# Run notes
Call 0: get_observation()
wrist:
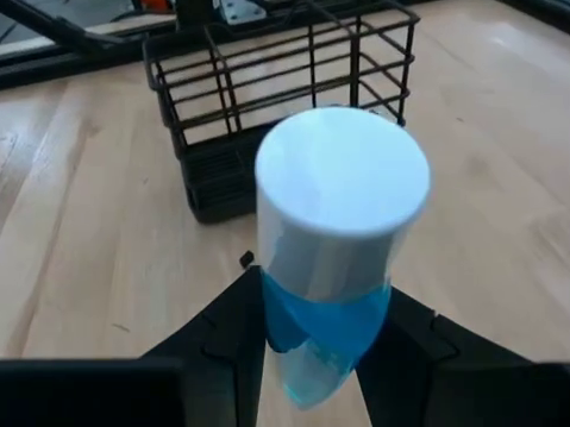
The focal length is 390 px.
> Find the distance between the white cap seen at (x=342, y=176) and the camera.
Approx. 0.053 m
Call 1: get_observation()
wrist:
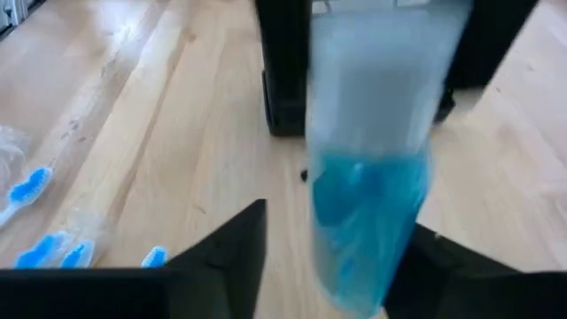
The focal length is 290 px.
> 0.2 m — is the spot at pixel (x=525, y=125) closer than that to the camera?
No
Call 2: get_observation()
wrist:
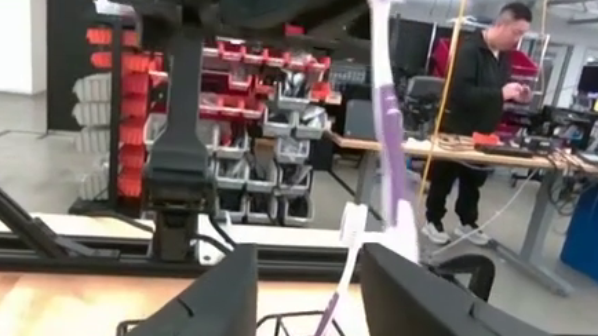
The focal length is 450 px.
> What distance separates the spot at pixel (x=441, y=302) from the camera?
Approx. 0.074 m
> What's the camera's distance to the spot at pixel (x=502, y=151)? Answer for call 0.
Approx. 0.284 m
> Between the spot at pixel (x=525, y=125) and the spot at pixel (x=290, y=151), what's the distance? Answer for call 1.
Approx. 0.200 m
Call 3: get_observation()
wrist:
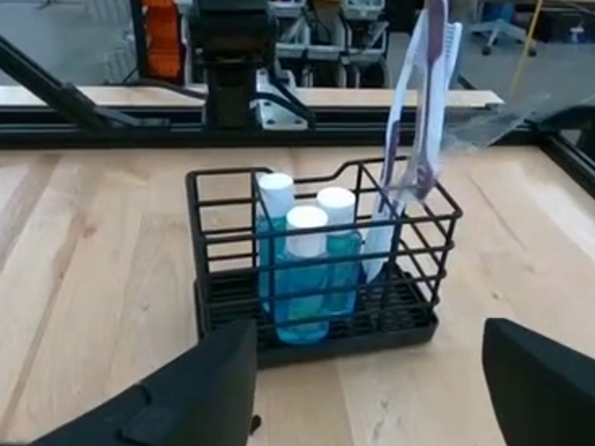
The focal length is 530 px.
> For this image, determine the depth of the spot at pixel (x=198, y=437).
Approx. 0.069 m
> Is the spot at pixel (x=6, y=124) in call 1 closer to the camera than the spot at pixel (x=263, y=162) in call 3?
Yes
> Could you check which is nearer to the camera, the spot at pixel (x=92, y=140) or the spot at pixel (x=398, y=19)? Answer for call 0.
The spot at pixel (x=92, y=140)
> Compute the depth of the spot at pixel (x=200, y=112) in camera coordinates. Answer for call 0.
Approx. 0.376 m
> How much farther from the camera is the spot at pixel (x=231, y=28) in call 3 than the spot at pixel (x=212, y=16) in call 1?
0.142 m
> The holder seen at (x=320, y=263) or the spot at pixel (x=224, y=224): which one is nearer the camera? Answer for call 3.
The holder seen at (x=320, y=263)
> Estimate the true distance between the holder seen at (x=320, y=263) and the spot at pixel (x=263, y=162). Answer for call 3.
Approx. 0.286 m
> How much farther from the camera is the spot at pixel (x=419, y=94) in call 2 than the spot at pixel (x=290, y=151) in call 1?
3.173 m
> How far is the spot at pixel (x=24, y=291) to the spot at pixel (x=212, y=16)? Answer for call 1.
Approx. 0.390 m
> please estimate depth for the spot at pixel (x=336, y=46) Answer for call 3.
Approx. 2.237 m
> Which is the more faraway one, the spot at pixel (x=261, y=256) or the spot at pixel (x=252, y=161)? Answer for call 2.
The spot at pixel (x=252, y=161)
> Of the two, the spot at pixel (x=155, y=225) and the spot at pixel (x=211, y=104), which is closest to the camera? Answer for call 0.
The spot at pixel (x=155, y=225)
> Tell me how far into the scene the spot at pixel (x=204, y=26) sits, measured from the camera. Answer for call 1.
Approx. 0.349 m
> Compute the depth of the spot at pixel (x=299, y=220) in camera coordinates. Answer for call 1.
Approx. 0.193 m
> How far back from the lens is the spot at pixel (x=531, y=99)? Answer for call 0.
Approx. 0.328 m
